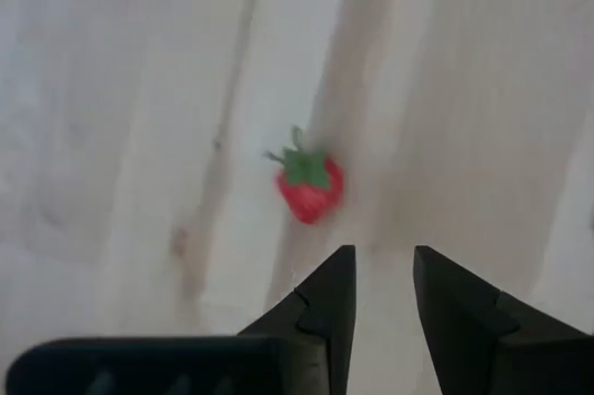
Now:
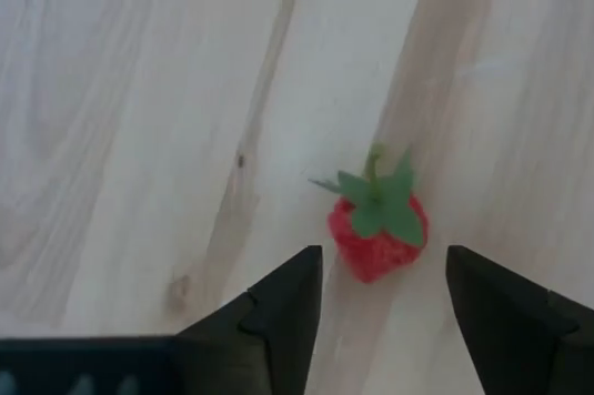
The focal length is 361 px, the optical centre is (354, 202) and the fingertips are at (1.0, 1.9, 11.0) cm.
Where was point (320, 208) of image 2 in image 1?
[271, 173]
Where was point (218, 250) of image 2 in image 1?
[205, 208]
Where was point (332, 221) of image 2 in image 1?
[279, 182]
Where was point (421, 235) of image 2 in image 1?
[330, 183]
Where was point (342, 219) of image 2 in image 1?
[284, 179]
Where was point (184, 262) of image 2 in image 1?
[182, 218]
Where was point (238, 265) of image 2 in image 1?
[219, 218]
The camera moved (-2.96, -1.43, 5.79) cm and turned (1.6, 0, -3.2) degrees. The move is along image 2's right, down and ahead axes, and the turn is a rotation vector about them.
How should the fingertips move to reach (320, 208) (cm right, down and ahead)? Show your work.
In image 1: (271, 173)
Lens distortion: small
With the camera's turn undone = (271, 173) rotated by (-1.6, 0, 3.2) degrees = (273, 179)
Parallax in x = 273 - 320 = -47 px
Pixels from centre = 273 - 354 = -81 px
Depth = (focal length * move right - pixels from centre * move ahead) / parallax = (361 * (-2.96) - (-81) * 5.79) / (-47) = (-1068.56 - (-468.99)) / (-47) = -599.57 / (-47) = 12.8 cm
Right of the camera = (x - centre x) * depth / focal length = (320 - 354) * 12.8 / 361 = -1.2 cm
Down from the camera = (y - centre y) * depth / focal length = (208 - 202) * 12.8 / 361 = 0.2 cm
Offset = (right, down, depth) - fingertips = (-1.2, 0.2, 12.8) - (1.0, 1.9, 11.0) = (-2.2, -1.7, 1.8) cm
Would closing now pinch that exact spot? no
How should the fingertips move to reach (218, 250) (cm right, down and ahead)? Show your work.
In image 1: (205, 208)
Lens distortion: small
With the camera's turn undone = (205, 208) rotated by (-1.6, 0, 3.2) degrees = (205, 210)
Parallax in y = 210 - 250 = -40 px
Pixels from centre = 210 - 202 = 8 px
Depth = (focal length * move down - pixels from centre * move ahead) / parallax = (361 * (-1.43) - 8 * 5.79) / (-40) = (-516.23 - 46.32) / (-40) = -562.55 / (-40) = 14.1 cm
Right of the camera = (x - centre x) * depth / focal length = (218 - 354) * 14.1 / 361 = -5.3 cm
Down from the camera = (y - centre y) * depth / focal length = (250 - 202) * 14.1 / 361 = 1.9 cm
Offset = (right, down, depth) - fingertips = (-5.3, 1.9, 14.1) - (1.0, 1.9, 11.0) = (-6.3, 0.0, 3.1) cm
Would closing now pinch that exact spot? no
